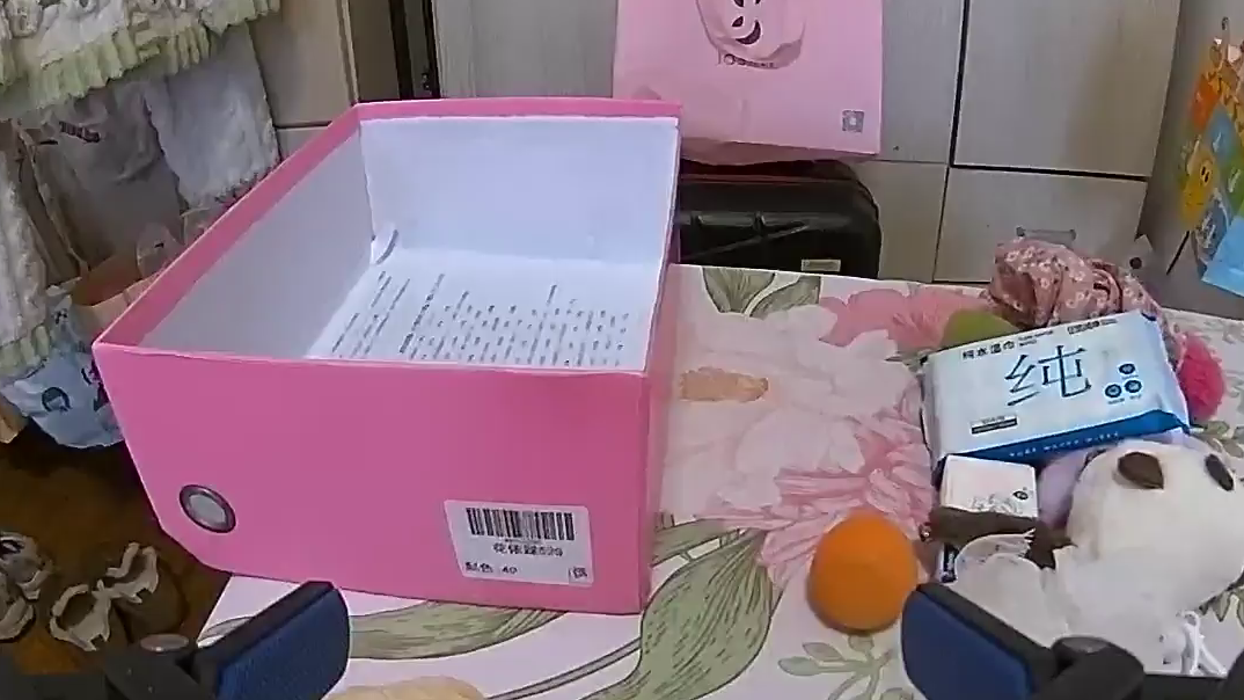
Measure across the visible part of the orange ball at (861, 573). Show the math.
Real size ≈ 4.4 cm
Endpoints: (830, 627), (892, 521)
Apparent size = √((892 − 830)² + (627 − 521)²) = 123 px
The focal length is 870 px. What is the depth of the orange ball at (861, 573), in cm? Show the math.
Depth = focal length × real size ÷ apparent size = 870 × 4.4 ÷ 123 = 31.1 cm
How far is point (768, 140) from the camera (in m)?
0.94
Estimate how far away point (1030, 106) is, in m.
1.04
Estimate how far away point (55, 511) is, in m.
1.26
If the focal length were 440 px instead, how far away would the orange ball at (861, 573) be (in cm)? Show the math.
Depth = focal length × real size ÷ apparent size = 440 × 4.4 ÷ 123 = 15.7 cm
